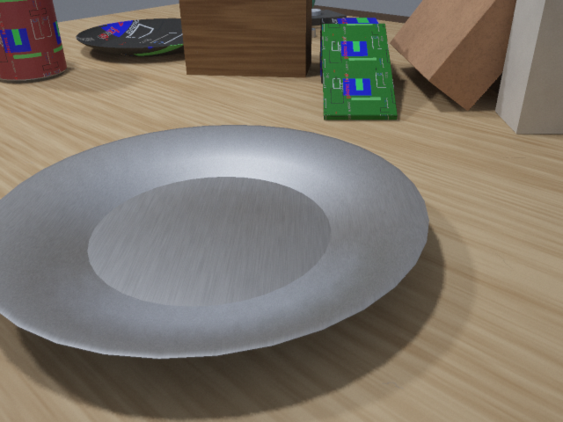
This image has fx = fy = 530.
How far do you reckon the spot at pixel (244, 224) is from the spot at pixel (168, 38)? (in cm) about 51.1 cm
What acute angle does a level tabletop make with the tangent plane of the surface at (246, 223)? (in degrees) about 0°
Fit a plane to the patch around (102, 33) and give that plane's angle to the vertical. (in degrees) about 63°
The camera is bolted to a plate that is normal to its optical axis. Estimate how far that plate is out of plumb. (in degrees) about 30°
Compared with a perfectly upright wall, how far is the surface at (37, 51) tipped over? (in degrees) about 0°
